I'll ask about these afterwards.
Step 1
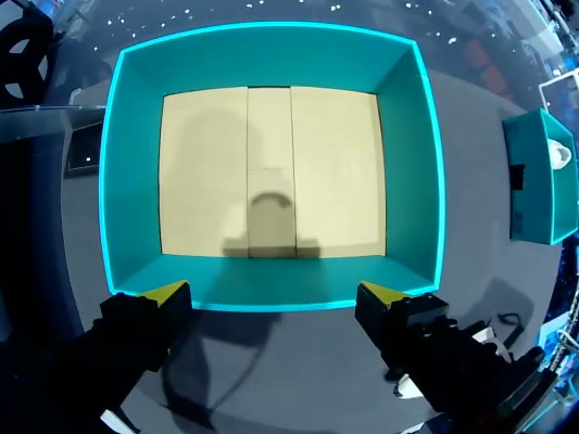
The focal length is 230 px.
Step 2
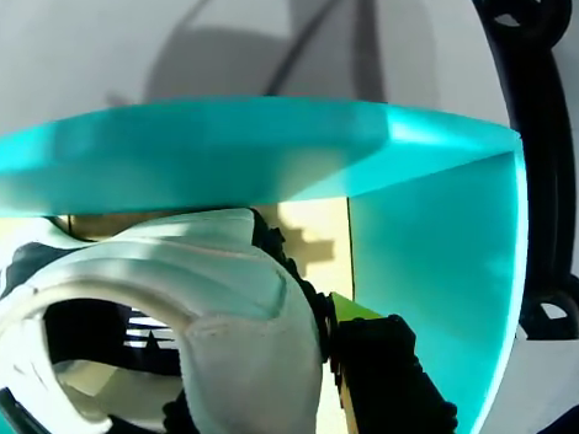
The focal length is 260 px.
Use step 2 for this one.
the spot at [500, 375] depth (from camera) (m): 0.07
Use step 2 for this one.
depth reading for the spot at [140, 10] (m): 0.15
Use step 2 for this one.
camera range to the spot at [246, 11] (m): 0.17
